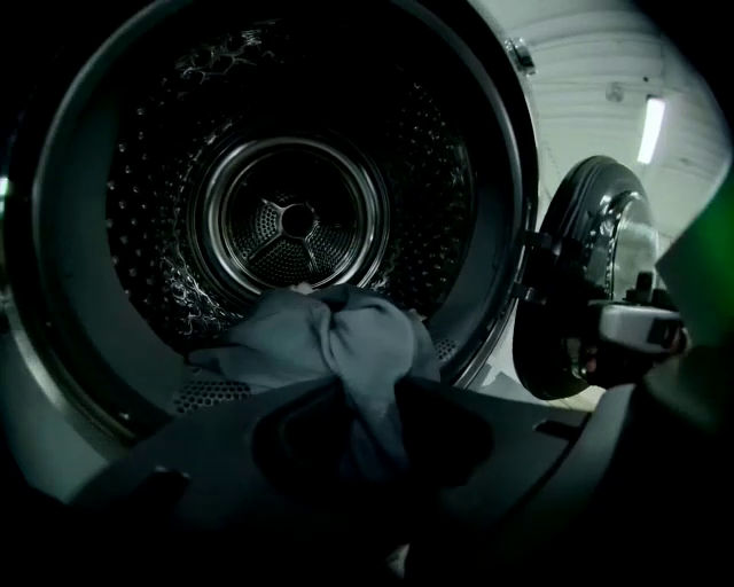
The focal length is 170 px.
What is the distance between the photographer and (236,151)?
29.9cm

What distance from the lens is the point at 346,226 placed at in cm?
53.6

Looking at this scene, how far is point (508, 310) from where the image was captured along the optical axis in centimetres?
20.1

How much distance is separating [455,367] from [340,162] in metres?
0.572

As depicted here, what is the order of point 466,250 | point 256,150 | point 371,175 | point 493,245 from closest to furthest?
1. point 493,245
2. point 466,250
3. point 256,150
4. point 371,175

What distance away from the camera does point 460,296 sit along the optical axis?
234 mm

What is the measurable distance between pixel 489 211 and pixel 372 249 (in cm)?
41.2

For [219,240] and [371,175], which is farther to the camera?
[371,175]

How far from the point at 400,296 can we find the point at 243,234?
48.1 centimetres

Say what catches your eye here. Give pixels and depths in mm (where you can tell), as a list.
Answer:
- dark grey garment (345,337)
- drum (296,217): 460 mm

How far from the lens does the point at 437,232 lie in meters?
0.395

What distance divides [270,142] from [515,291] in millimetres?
616

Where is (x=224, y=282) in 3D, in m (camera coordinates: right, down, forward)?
(-0.394, -0.028, 0.395)

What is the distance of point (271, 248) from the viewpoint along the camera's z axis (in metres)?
0.460

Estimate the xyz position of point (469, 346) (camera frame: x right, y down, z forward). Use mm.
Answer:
(130, 69, 197)

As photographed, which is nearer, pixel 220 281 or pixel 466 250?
pixel 466 250

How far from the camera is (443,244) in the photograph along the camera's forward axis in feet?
1.251

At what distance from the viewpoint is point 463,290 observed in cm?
23.3
